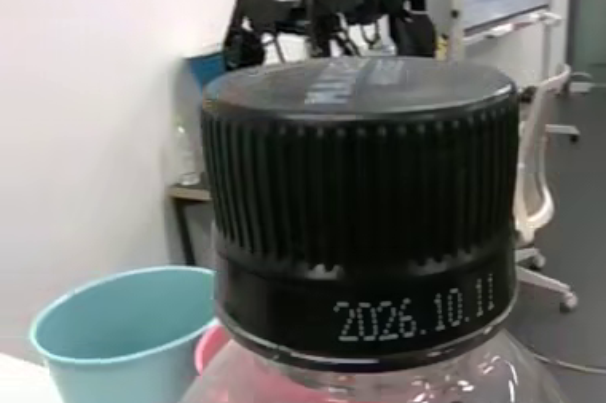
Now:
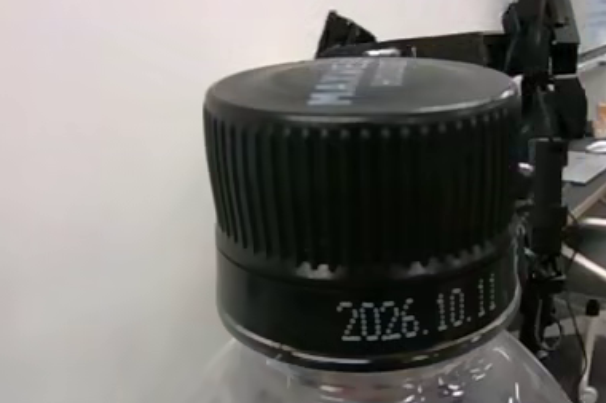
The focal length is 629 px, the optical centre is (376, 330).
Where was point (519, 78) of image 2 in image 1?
[385, 15]
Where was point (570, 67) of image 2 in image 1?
[421, 6]
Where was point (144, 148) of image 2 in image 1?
[76, 111]
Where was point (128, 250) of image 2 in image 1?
[67, 205]
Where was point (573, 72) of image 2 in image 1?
[423, 9]
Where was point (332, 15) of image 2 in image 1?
out of view
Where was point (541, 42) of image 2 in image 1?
out of view
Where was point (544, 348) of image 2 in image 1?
hidden
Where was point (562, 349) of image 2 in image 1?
hidden
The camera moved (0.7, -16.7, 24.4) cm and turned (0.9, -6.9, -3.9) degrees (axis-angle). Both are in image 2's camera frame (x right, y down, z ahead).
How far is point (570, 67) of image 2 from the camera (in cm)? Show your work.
In image 1: (421, 6)
Lens distortion: small
With the camera's turn undone = (421, 6) rotated by (-0.9, 6.9, 3.9) degrees = (519, 19)
Shift in x = 519 - 570 = -51 px
Pixels from centre = 519 - 376 = 143 px
Depth = (focal length · move right - pixels from centre · move ahead) / shift = (629 · 0.7 - 143 · 24.4) / (-51) = (440.3 - 3489.2) / (-51) = -3048.9 / (-51) = 59.8 cm
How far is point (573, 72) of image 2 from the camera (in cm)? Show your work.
In image 1: (423, 9)
Lens distortion: small
With the camera's turn undone = (423, 9) rotated by (-0.9, 6.9, 3.9) degrees = (521, 22)
Shift in x = 521 - 573 = -52 px
Pixels from centre = 521 - 376 = 145 px
Depth = (focal length · move right - pixels from centre · move ahead) / shift = (629 · 0.7 - 145 · 24.4) / (-52) = (440.3 - 3538) / (-52) = -3097.7 / (-52) = 59.6 cm
